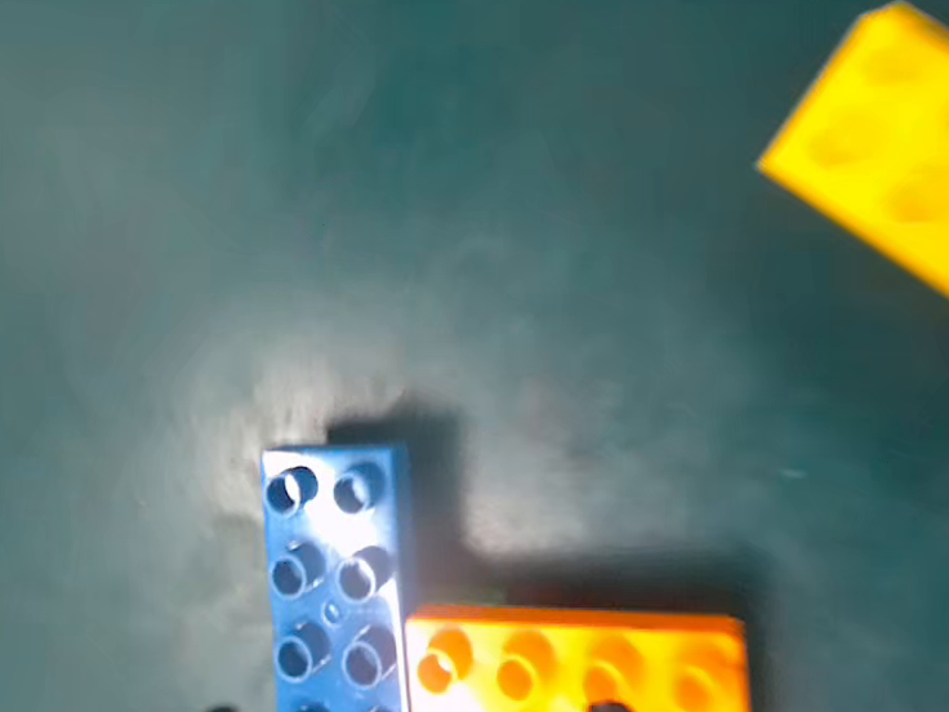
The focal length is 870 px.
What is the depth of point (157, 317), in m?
0.23
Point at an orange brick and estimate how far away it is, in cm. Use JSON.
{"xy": [508, 677], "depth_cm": 17.2}
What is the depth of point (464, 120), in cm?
19.9
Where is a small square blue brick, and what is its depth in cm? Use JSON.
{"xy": [337, 494], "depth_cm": 18.8}
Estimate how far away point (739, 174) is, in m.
0.18
